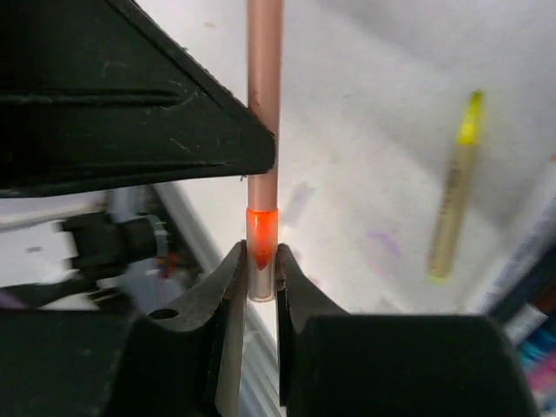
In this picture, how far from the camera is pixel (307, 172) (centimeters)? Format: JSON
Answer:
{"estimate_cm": 27.3}
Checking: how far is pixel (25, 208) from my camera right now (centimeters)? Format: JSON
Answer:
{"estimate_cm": 69.6}
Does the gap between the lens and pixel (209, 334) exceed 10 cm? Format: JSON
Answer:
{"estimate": false}
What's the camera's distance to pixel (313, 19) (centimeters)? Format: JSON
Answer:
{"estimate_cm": 23.8}
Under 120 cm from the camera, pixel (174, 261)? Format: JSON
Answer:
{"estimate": true}
